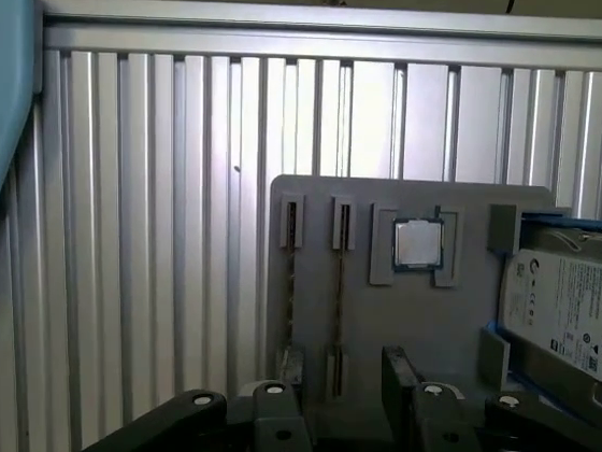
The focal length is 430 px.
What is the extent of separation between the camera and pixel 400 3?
318 mm

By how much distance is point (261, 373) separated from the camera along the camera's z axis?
0.320 metres

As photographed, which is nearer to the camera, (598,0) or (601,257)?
(601,257)

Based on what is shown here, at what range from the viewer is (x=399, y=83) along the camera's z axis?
310 mm

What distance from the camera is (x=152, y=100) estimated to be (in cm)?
31.0

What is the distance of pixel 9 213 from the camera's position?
314mm

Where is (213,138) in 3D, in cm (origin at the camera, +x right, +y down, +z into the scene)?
(-6.3, -6.3, 31.1)

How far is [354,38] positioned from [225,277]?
0.197m

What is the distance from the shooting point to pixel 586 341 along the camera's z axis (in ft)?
0.706

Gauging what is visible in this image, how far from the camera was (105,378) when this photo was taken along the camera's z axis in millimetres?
321

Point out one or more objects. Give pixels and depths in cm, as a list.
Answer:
- ram (340, 301): 30.7 cm

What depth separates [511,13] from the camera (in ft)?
1.015

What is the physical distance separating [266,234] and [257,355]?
93mm

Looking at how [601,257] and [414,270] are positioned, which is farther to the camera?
[414,270]

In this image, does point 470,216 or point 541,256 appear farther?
point 470,216

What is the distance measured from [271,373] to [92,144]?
21.2cm

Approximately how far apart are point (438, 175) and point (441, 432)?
0.248 m

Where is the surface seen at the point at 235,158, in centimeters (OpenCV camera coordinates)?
(-4.7, -4.9, 31.2)
